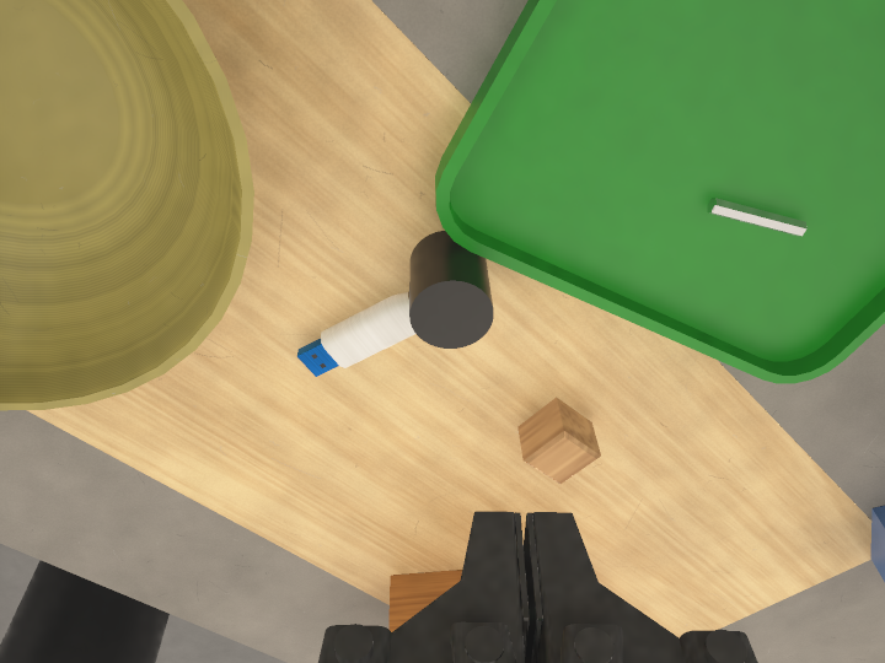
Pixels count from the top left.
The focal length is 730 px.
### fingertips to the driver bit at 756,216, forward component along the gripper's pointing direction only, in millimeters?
About 148mm.

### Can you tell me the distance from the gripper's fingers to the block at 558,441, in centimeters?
It's 17.3cm.

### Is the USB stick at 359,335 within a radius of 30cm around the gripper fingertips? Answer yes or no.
yes

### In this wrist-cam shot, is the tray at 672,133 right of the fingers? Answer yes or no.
yes

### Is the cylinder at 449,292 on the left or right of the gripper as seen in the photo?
Hmm, left.

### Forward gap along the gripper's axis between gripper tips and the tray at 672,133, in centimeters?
15.1cm or so.

